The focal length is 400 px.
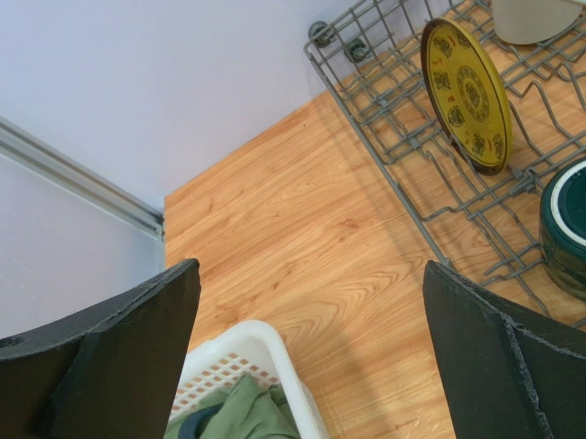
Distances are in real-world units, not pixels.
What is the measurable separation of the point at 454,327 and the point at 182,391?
0.32m

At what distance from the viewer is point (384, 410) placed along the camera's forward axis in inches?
13.46

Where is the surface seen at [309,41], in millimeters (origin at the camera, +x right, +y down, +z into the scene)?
(21, -226, 503)

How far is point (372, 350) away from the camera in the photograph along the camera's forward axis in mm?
373

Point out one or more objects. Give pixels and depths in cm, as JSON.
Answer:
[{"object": "white basket", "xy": [261, 352], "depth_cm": 33.9}, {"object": "table", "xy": [302, 247], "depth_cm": 47.8}]

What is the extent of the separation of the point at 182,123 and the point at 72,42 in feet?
0.54

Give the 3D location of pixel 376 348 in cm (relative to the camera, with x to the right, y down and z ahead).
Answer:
(8.0, 12.3, 37.2)

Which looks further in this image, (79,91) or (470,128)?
(79,91)

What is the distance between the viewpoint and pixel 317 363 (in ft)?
1.31

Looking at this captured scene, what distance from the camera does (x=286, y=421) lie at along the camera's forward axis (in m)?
0.34

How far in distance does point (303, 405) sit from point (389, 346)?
125 millimetres

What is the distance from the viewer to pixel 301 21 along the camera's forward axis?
515 mm

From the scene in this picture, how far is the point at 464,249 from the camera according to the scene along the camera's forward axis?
36.8 cm

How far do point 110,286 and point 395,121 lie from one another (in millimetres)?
458

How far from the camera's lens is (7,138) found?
1.780 feet

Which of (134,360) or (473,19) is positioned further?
(473,19)

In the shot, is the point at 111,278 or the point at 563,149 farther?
the point at 111,278

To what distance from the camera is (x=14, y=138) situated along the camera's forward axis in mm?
548
